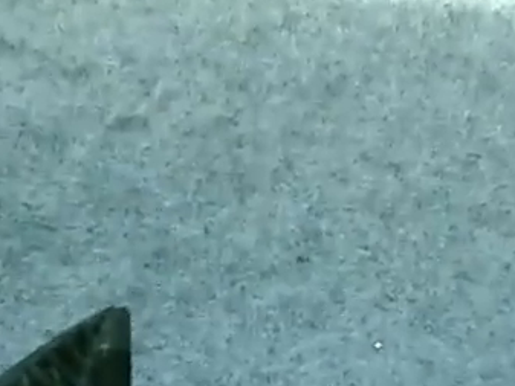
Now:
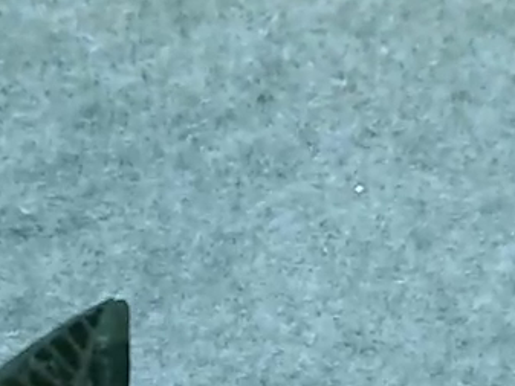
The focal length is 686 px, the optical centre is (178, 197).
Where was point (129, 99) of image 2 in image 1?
[191, 248]
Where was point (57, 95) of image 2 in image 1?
[132, 238]
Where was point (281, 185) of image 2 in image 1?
[313, 335]
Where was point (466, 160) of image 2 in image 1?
[470, 332]
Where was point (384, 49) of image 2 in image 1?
[402, 231]
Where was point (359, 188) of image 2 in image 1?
[379, 346]
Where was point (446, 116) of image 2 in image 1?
[453, 292]
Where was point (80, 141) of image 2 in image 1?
[147, 278]
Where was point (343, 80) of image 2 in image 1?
[368, 252]
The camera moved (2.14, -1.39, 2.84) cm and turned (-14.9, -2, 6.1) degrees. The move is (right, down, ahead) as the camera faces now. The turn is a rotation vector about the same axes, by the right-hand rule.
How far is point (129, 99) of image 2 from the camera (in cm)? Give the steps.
Match in image 1: (191, 248)
Lens distortion: small
Without the rotation = (191, 248) rotated by (14.9, 2, -6.1) degrees = (211, 65)
Shift in x = 211 - 129 = 82 px
Pixels from centre = 211 - 178 = 33 px
Depth = (focal length * move right - pixels from centre * move ahead) / shift = (686 * 2.14 - 33 * 2.84) / 82 = (1468.04 - 93.72) / 82 = 1374.32 / 82 = 16.8 cm
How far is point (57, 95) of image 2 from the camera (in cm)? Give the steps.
Match in image 1: (132, 238)
Lens distortion: small
Without the rotation = (132, 238) rotated by (14.9, 2, -6.1) degrees = (151, 62)
Shift in x = 151 - 57 = 94 px
Pixels from centre = 151 - 178 = -27 px
Depth = (focal length * move right - pixels from centre * move ahead) / shift = (686 * 2.14 - (-27) * 2.84) / 94 = (1468.04 - (-76.68)) / 94 = 1544.72 / 94 = 16.4 cm
